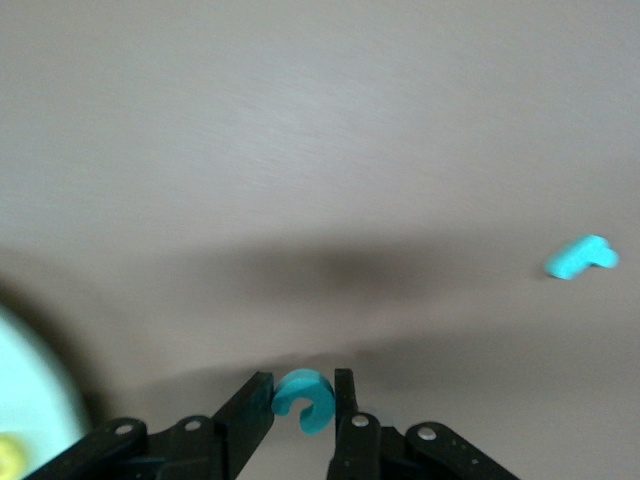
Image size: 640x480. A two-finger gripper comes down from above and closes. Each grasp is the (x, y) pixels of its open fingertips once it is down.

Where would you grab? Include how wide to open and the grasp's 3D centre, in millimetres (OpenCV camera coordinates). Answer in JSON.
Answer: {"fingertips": [[570, 212], [580, 292]], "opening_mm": 38, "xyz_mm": [116, 4, 176]}

